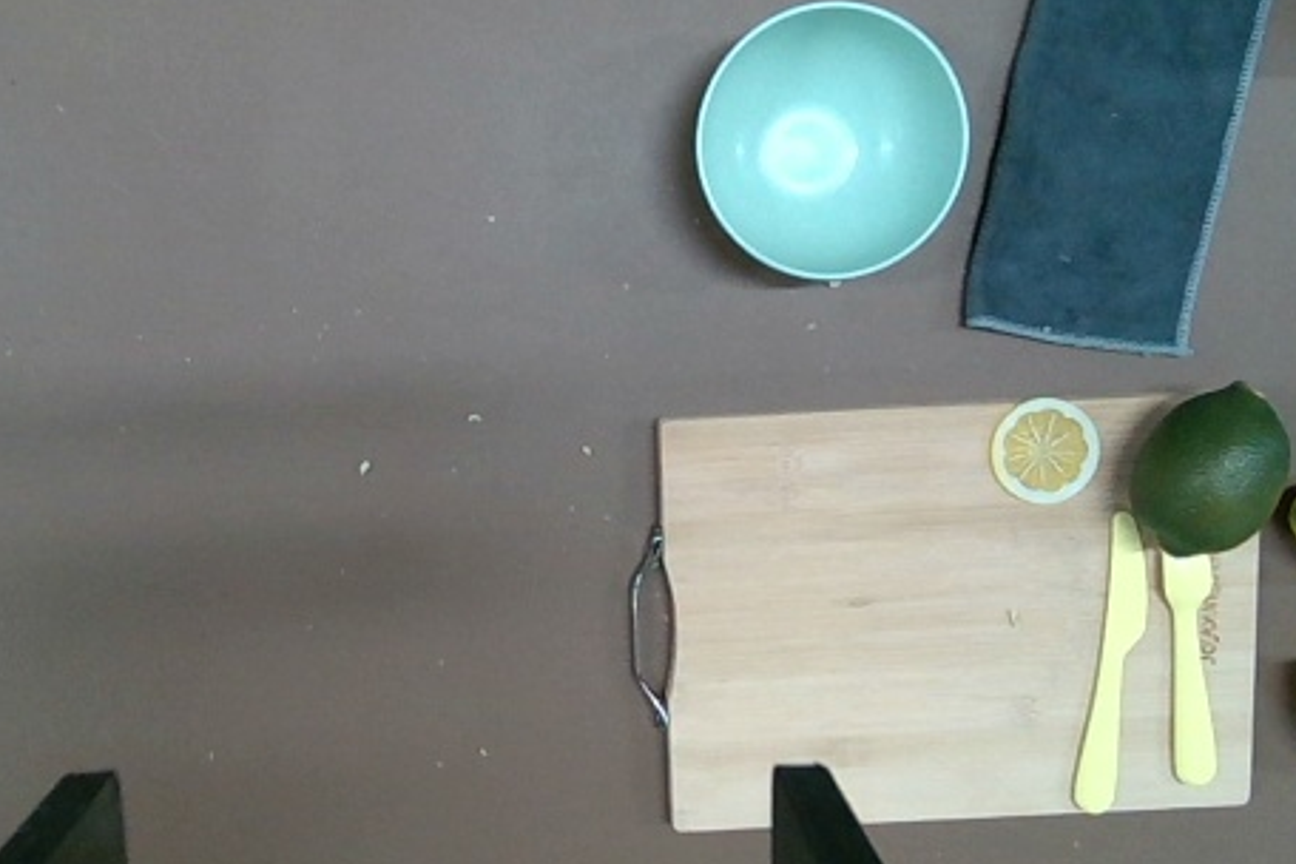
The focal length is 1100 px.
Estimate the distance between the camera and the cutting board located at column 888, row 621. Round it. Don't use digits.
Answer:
Sixty centimetres.
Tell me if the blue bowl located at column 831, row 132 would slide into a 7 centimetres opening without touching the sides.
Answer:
No.
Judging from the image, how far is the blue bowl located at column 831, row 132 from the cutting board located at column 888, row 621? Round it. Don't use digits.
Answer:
Twenty-seven centimetres.
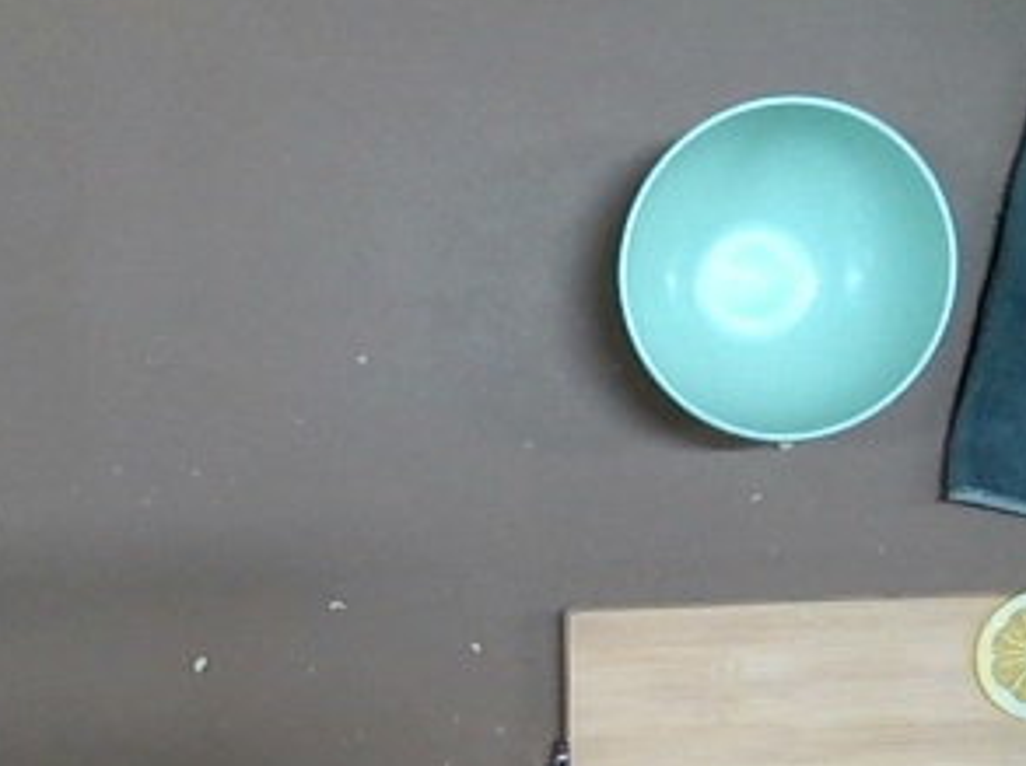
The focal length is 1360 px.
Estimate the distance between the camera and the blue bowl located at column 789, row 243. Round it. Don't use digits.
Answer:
Fifty-six centimetres.
